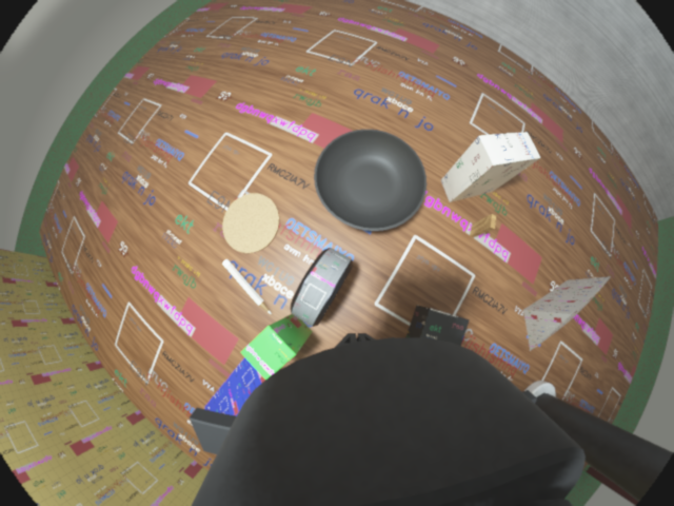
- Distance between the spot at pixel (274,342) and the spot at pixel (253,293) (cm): 12.3
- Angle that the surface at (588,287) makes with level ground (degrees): 90
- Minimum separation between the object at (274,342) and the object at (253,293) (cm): 1.9
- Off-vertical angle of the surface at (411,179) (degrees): 45
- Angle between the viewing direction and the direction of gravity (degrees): 8
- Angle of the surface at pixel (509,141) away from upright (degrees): 90
